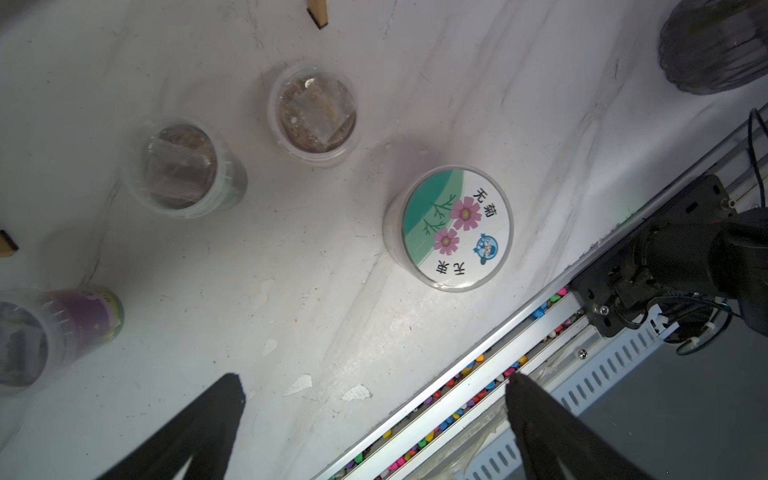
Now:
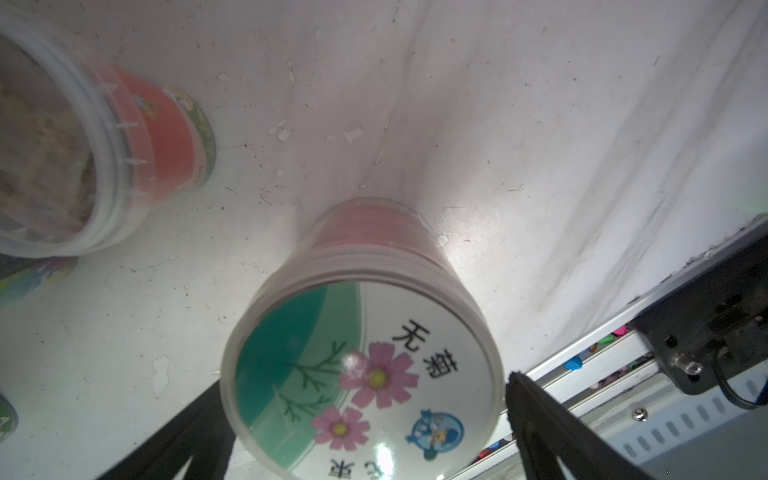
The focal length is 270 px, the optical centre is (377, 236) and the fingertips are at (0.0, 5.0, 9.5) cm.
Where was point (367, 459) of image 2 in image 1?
[455, 261]
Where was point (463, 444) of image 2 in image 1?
[497, 255]
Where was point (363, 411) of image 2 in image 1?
[457, 231]
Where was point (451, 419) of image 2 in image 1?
[493, 240]
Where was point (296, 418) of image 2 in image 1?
[428, 233]
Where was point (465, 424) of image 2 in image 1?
[498, 244]
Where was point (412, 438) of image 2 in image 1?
[476, 249]
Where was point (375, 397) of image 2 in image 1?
[463, 224]
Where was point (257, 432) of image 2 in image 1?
[409, 239]
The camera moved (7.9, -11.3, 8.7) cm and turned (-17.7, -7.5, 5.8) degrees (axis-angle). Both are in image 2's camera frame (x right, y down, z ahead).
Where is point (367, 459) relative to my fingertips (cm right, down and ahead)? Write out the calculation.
Same point in image 1: (455, 261)
Lens distortion: small
Without the rotation = (455, 261) rotated by (17.7, 7.5, -5.8) degrees = (496, 165)
Disparity in y = 165 - 459 = -294 px
Pixels from centre = 165 - 236 = -71 px
Depth = (focal length * move down - pixels from centre * move ahead) / disparity = (270 * (-11.3) - (-71) * 8.7) / (-294) = (-3051 - (-617.7)) / (-294) = -2433.3 / (-294) = 8.3 cm
Right of the camera: about -0.3 cm
Down from the camera: about 6.4 cm
From the fingertips = (right, down, depth) - fingertips = (-0.3, 6.4, 8.3) - (0.0, 5.0, 9.5) = (-0.3, 1.4, -1.2) cm
Between the fingers? yes
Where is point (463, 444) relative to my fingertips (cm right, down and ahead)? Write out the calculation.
Same point in image 1: (497, 255)
Lens distortion: small
Without the rotation = (497, 255) rotated by (17.7, 7.5, -5.8) degrees = (545, 153)
Disparity in y = 153 - 444 = -291 px
Pixels from centre = 153 - 236 = -83 px
Depth = (focal length * move down - pixels from centre * move ahead) / disparity = (270 * (-11.3) - (-83) * 8.7) / (-291) = (-3051 - (-722.1)) / (-291) = -2328.9 / (-291) = 8.0 cm
Right of the camera: about 2.6 cm
Down from the camera: about 5.8 cm
From the fingertips = (right, down, depth) - fingertips = (2.6, 5.8, 8.0) - (0.0, 5.0, 9.5) = (2.6, 0.8, -1.5) cm
Between the fingers? maybe
